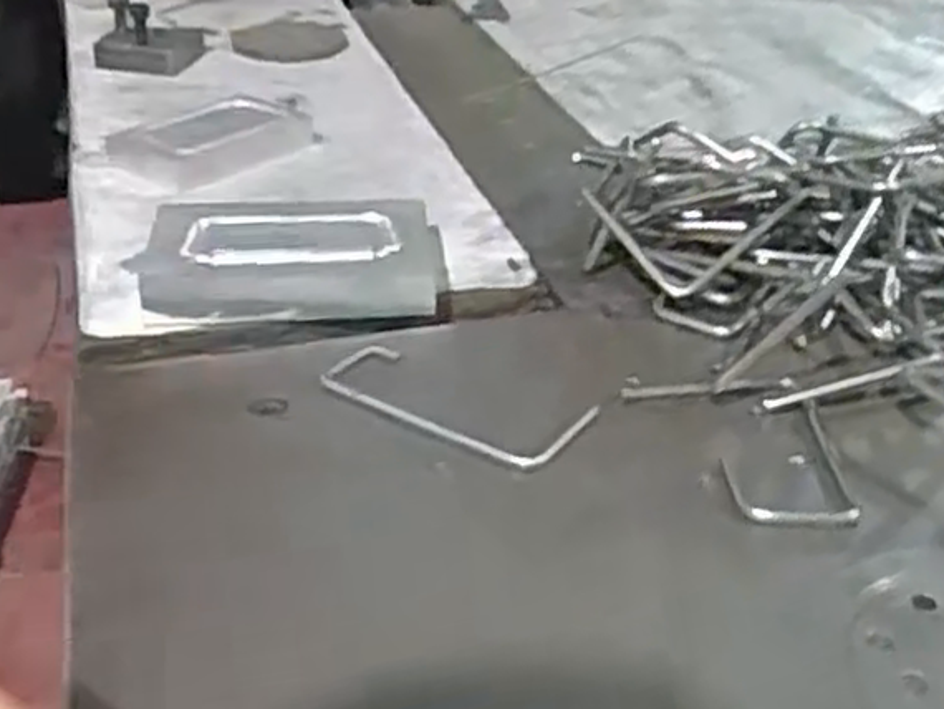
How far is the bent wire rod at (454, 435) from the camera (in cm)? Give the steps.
Endpoints: (322, 374), (572, 441)
Physical span ~ 11.7 cm
Span in pixels = sqrt((572 - 322)**2 + (441 - 374)**2) = 259 px
Focal length ~ 1160 px
Distance = focal length * physical span / span in pixels = 1160 * 11.7 / 259 = 52.4 cm
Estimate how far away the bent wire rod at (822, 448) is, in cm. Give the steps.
Endpoints: (803, 406), (854, 524)
Physical span ~ 5.5 cm
Span in pixels = sqrt((854 - 803)**2 + (524 - 406)**2) = 129 px
Distance = focal length * physical span / span in pixels = 1160 * 5.5 / 129 = 49.5 cm
